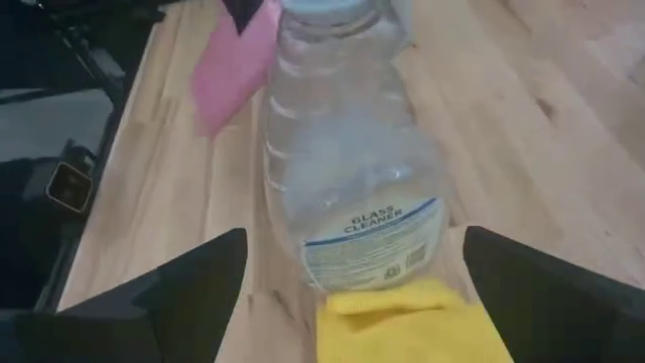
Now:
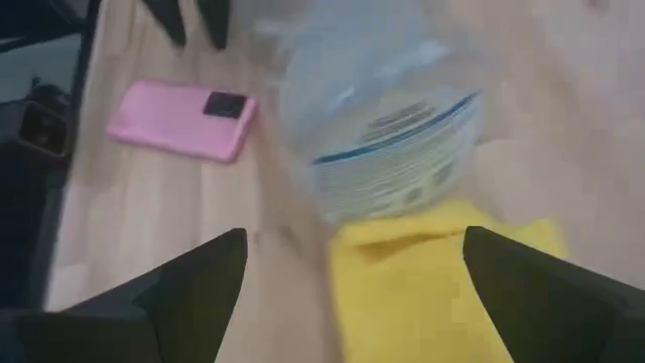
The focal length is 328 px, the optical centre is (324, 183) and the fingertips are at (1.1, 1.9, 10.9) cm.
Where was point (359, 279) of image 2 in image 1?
[344, 344]
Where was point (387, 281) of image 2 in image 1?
[371, 349]
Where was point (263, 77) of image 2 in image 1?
[267, 173]
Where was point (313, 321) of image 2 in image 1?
out of view
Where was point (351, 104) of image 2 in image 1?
[337, 200]
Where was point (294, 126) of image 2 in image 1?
[292, 216]
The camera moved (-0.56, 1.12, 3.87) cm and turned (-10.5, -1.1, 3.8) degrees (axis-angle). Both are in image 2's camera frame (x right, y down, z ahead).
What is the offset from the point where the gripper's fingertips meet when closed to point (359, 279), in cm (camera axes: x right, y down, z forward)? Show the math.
Match in image 1: (344, 344)
Lens distortion: small
Without the rotation = (344, 344) rotated by (10.5, 1.1, -3.8) degrees = (357, 273)
Shift in y = 273 - 279 = -6 px, too small to triangulate
Depth by eye ≈ 20.3 cm
Right of the camera = (x - centre x) × depth / focal length = (359 - 324) × 20.3 / 328 = 2.2 cm
Down from the camera = (y - centre y) × depth / focal length = (279 - 183) × 20.3 / 328 = 5.9 cm
Offset = (right, down, depth) - fingertips = (2.2, 5.9, 20.3) - (1.1, 1.9, 10.9) = (1.1, 4.0, 9.4) cm
Is that point where the fingertips would close? no
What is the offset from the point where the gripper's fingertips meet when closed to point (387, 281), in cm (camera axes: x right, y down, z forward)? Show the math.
Match in image 1: (371, 349)
Lens distortion: small
Without the rotation = (371, 349) rotated by (10.5, 1.1, -3.8) degrees = (382, 276)
Shift in x = 382 - 387 = -5 px, too small to triangulate
Depth by eye ≈ 19.7 cm
Right of the camera = (x - centre x) × depth / focal length = (387 - 324) × 19.7 / 328 = 3.8 cm
Down from the camera = (y - centre y) × depth / focal length = (281 - 183) × 19.7 / 328 = 5.9 cm
Offset = (right, down, depth) - fingertips = (3.8, 5.9, 19.7) - (1.1, 1.9, 10.9) = (2.7, 4.0, 8.8) cm
Is that point where the fingertips would close? no
